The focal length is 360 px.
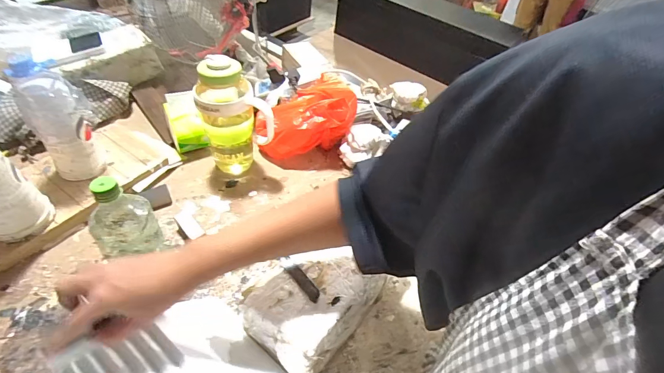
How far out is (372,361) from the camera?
48.8 centimetres

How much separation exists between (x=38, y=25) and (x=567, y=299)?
1096 millimetres

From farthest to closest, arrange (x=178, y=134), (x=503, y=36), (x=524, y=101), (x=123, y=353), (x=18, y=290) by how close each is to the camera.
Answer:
(x=503, y=36)
(x=178, y=134)
(x=18, y=290)
(x=123, y=353)
(x=524, y=101)

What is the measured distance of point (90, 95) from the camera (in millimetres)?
765

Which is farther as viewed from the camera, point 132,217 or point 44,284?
point 44,284

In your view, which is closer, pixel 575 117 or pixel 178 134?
pixel 575 117

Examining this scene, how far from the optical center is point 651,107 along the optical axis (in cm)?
16.1

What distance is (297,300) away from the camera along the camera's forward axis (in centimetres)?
44.7

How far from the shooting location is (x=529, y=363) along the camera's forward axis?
0.654ft

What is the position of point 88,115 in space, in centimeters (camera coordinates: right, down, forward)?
(-40.5, -11.8, 60.0)

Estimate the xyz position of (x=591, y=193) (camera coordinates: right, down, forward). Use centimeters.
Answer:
(13.2, 0.4, 18.4)

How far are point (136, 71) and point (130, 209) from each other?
492 mm

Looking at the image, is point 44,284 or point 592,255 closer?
point 592,255

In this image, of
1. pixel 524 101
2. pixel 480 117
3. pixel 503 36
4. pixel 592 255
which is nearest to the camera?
pixel 592 255

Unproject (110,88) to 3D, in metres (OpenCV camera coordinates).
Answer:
(-0.477, -0.210, 0.775)

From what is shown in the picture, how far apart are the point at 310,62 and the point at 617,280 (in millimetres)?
920

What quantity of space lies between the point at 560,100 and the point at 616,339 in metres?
0.119

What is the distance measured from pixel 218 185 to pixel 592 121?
639 millimetres

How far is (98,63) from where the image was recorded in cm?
77.4

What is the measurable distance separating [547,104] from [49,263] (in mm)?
696

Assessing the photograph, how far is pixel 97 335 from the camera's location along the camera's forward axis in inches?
14.43

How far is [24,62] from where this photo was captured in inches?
20.64

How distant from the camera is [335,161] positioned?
765 mm
